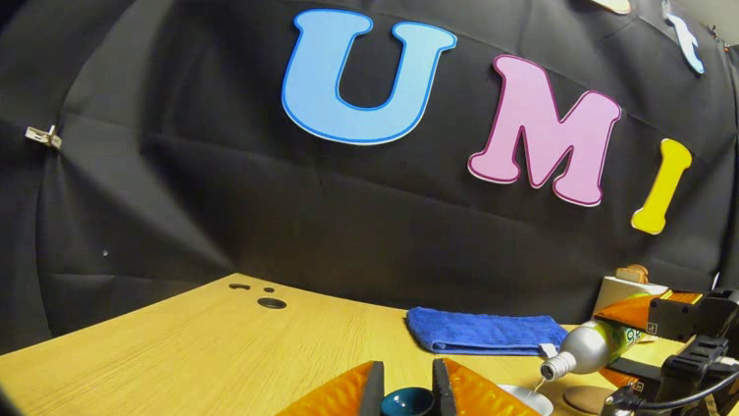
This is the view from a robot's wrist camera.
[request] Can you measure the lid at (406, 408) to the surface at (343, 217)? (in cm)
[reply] 56.1
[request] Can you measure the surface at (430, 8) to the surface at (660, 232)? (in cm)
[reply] 93.4
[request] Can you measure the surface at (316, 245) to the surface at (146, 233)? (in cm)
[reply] 41.7
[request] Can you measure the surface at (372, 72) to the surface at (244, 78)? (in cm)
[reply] 27.1
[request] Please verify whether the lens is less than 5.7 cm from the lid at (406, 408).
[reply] nope
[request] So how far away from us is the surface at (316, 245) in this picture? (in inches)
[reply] 26.4
